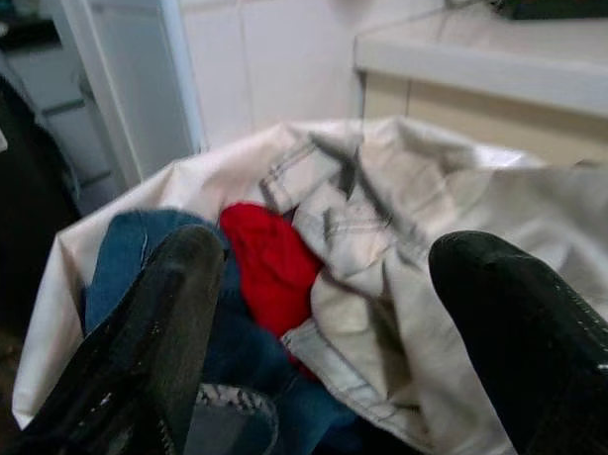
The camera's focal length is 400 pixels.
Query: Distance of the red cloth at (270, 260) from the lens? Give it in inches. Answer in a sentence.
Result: The depth is 12.7 inches.
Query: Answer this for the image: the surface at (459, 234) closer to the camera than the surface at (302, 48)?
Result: Yep
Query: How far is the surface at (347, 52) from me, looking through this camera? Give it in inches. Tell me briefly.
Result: About 17.7 inches from the camera.
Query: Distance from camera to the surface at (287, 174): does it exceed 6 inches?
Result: Yep
